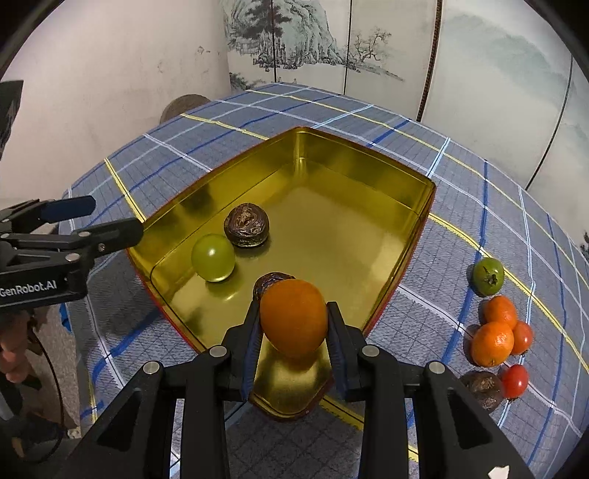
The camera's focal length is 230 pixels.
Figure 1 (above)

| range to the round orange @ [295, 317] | 10 centimeters |
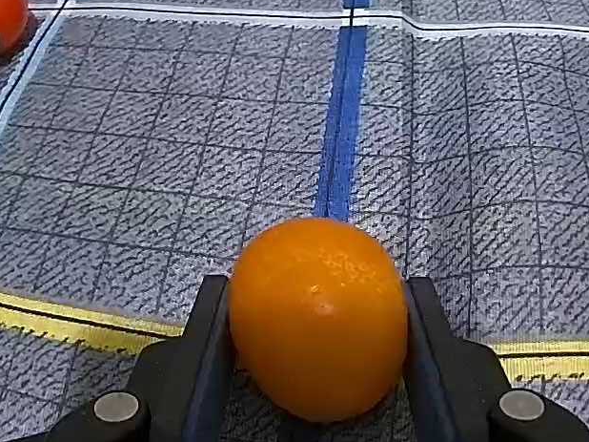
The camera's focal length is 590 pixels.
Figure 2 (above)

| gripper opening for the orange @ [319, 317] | 3 centimeters |
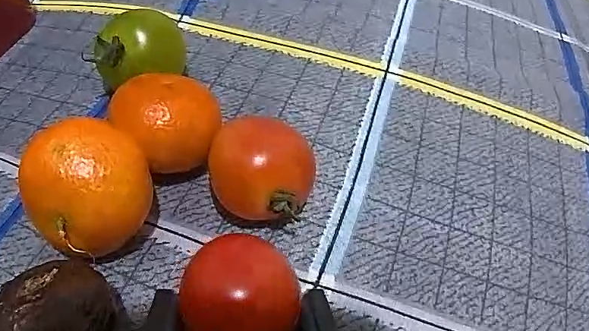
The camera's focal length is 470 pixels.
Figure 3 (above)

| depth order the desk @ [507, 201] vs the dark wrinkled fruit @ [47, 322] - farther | the desk |
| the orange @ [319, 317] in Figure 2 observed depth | 10 centimeters |
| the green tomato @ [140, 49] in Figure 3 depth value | 16 centimeters |
